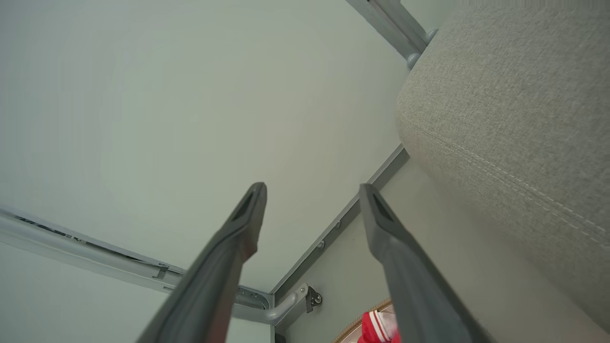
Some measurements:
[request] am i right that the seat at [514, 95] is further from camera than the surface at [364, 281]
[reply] nope
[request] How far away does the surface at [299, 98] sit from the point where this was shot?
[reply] I'd say 616 mm.
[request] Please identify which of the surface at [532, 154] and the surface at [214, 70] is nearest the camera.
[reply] The surface at [532, 154] is closer to the camera.
